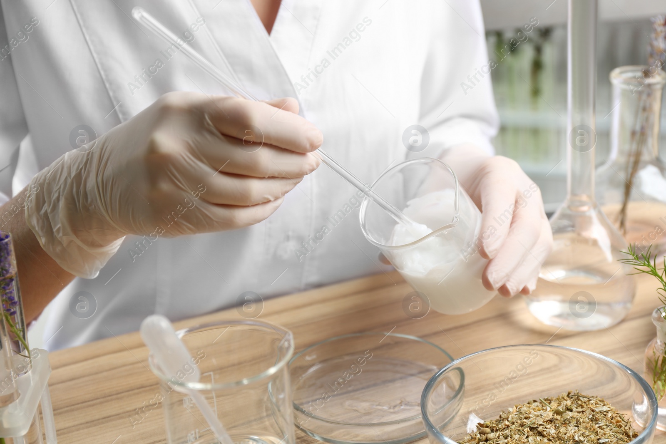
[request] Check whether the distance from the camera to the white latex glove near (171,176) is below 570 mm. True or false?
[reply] True
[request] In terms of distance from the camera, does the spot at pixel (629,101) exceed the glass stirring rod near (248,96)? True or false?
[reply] True
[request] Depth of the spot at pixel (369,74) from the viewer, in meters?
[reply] 0.594
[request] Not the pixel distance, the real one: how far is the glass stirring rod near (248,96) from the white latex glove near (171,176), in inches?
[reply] 2.4
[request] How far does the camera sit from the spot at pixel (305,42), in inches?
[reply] 21.8
